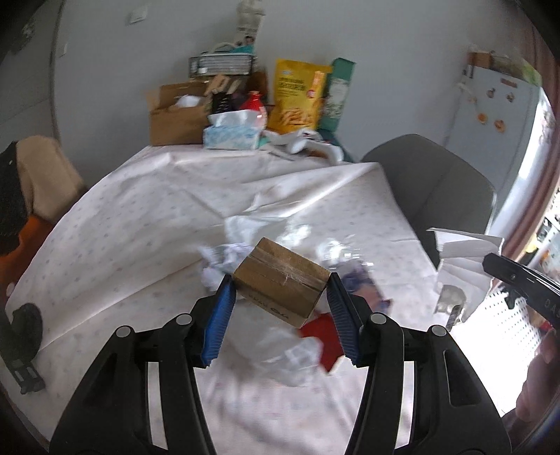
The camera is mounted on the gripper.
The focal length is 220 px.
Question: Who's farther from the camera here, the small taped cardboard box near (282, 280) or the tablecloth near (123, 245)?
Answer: tablecloth

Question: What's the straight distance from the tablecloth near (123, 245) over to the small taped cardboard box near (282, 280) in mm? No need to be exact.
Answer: 260

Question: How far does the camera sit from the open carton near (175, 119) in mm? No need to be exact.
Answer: 489

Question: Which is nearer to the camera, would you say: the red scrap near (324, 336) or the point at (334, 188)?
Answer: red scrap near (324, 336)

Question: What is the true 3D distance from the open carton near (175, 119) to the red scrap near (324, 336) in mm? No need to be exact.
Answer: 597

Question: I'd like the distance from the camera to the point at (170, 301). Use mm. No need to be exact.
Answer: 204

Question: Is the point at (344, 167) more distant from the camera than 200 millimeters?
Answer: Yes.

